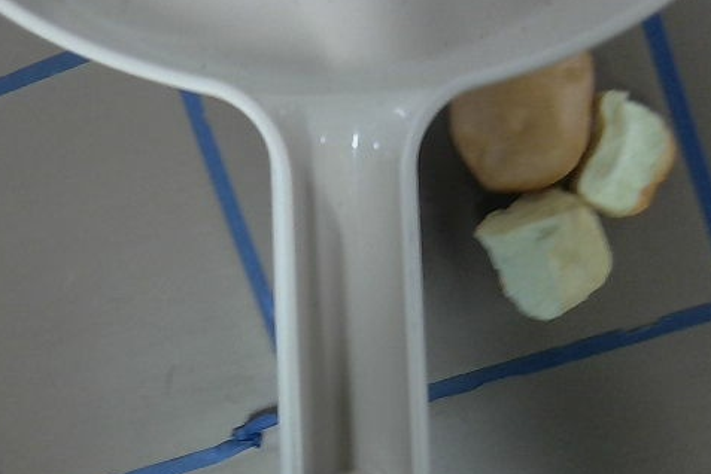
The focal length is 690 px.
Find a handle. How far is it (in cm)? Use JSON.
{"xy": [349, 321], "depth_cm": 15.2}
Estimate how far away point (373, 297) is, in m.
0.150
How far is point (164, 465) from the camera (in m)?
0.400
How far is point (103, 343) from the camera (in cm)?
39.6
